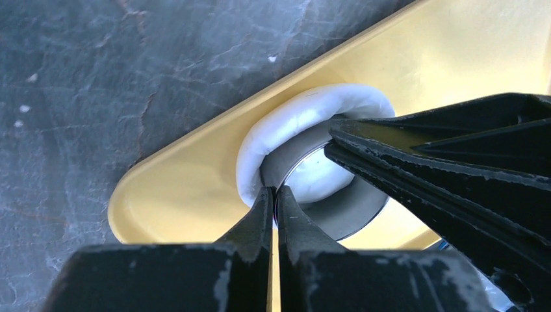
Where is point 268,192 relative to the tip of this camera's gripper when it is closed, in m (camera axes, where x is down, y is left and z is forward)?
(-0.002, 0.003, -0.019)

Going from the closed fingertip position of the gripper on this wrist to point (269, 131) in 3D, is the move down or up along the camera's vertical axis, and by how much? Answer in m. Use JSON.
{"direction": "up", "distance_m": 0.031}

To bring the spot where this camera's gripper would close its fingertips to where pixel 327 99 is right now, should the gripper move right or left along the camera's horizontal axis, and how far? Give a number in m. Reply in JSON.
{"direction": "right", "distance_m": 0.024}

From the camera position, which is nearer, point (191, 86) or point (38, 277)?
point (191, 86)

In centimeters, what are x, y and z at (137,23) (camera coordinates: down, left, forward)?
(-5.2, 5.5, 10.7)

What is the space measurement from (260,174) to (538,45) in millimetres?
209

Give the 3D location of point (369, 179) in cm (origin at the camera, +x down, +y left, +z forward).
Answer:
(0.9, -3.5, 11.1)

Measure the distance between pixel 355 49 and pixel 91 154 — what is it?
13.8cm

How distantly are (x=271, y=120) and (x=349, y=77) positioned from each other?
0.173 ft

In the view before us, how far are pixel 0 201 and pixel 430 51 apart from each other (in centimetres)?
23.1

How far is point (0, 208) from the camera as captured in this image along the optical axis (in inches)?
4.98

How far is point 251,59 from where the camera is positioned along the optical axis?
13.0cm

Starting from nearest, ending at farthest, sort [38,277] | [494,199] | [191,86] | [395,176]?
[494,199]
[395,176]
[191,86]
[38,277]

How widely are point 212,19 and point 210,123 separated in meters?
0.047

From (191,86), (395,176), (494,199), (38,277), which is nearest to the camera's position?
(494,199)

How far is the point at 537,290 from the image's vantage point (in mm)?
76

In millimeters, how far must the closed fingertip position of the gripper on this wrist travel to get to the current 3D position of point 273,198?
22

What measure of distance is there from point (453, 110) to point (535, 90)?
165 millimetres

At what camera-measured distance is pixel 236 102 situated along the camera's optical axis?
0.138 meters

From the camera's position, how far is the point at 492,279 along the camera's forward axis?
3.37 inches

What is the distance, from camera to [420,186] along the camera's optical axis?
0.316ft

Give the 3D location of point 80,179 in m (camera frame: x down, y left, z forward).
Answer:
(0.011, 0.094, 0.132)

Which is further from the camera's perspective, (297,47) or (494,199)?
(297,47)

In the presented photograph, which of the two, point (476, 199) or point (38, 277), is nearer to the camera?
point (476, 199)

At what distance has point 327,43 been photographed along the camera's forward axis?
0.138 meters

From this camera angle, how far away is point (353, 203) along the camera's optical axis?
0.171 metres

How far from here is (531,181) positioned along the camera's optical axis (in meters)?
0.072
